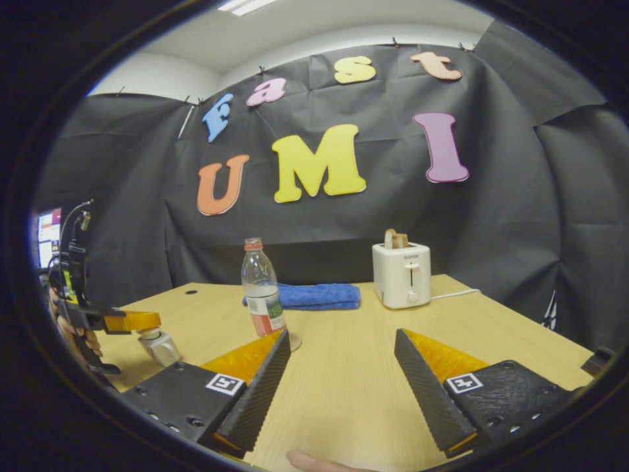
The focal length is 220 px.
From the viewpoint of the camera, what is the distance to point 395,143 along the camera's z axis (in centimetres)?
62.1

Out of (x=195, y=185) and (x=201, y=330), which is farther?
(x=195, y=185)

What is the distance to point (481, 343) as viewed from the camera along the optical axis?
21.7 centimetres

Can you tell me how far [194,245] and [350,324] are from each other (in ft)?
3.031

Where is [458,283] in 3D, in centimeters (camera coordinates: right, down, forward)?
(44.3, 16.9, 52.8)

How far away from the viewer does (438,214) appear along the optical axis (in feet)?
1.927

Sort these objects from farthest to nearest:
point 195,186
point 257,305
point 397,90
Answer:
1. point 195,186
2. point 397,90
3. point 257,305

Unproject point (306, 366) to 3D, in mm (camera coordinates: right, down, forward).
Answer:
(-21, 231, 272)

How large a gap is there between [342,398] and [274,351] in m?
0.176

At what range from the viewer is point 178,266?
1.047 metres

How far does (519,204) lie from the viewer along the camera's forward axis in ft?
1.405

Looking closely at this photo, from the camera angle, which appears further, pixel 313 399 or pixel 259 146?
pixel 259 146

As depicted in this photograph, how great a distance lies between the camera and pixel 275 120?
2.772ft

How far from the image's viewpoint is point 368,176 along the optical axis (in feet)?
2.178

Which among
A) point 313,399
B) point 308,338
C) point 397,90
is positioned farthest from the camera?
point 397,90

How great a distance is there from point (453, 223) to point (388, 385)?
58.7 cm

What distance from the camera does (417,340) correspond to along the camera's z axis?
10.8 cm

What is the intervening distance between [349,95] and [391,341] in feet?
3.259

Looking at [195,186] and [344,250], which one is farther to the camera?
[195,186]

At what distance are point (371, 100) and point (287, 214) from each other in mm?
636

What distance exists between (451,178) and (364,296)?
505 mm

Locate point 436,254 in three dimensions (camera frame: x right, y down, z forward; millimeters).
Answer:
(406, 70, 619)

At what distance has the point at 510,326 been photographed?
225 mm
